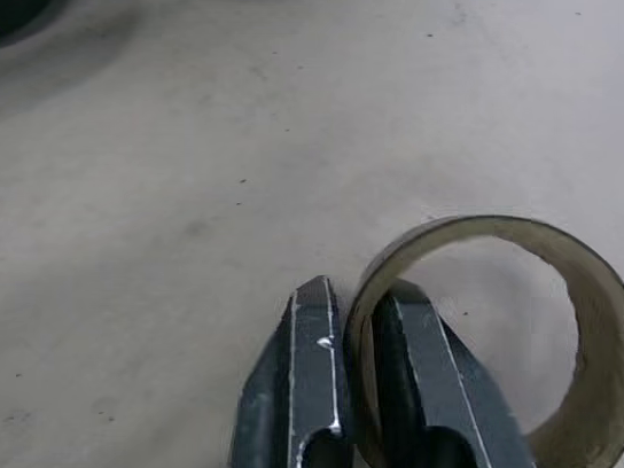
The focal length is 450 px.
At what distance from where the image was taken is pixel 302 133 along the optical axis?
0.12 meters

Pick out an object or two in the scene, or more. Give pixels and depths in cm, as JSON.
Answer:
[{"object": "dark tape roll", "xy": [587, 356], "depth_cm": 9.0}]

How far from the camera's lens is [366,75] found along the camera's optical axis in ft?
0.41

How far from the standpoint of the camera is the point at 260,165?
0.366ft

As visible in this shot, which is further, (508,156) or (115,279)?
(508,156)

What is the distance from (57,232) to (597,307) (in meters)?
0.11

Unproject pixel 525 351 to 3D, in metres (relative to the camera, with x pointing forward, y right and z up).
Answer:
(0.105, 0.050, -0.027)

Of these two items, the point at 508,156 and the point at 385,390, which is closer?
the point at 385,390

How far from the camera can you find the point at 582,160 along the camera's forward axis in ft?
0.42

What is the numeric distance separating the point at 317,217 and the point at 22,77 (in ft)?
0.26

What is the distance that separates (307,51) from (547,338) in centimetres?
9.6

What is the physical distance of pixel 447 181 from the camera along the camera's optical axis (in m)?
0.12

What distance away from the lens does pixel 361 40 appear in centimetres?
12.9

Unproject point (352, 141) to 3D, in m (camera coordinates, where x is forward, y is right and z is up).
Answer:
(0.118, 0.011, 0.024)

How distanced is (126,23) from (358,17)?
64 millimetres

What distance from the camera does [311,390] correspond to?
62mm

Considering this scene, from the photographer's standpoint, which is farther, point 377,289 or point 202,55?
point 202,55

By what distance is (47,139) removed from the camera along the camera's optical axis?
0.10 m
